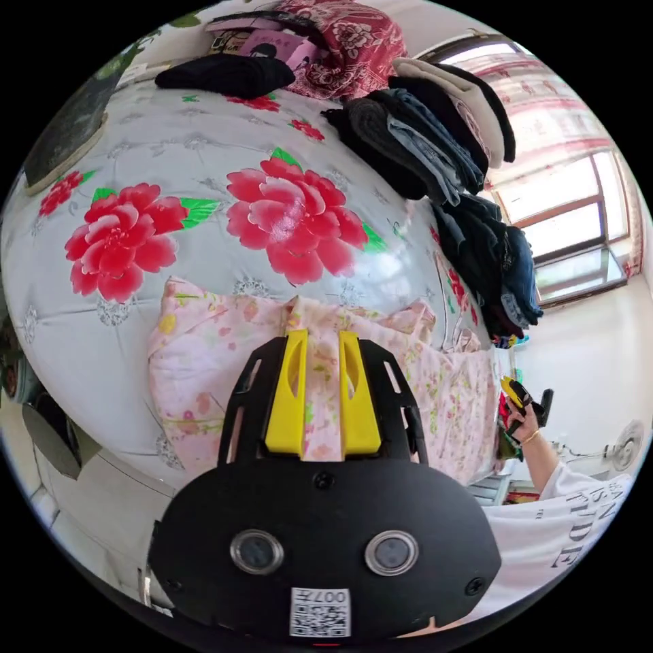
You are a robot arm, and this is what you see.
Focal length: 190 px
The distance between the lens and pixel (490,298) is 652 millimeters.
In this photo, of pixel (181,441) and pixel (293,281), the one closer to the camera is pixel (181,441).
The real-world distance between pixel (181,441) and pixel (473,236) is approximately 839 millimeters.
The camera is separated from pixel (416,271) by 378 millimeters.
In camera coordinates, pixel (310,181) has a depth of 247 millimeters.
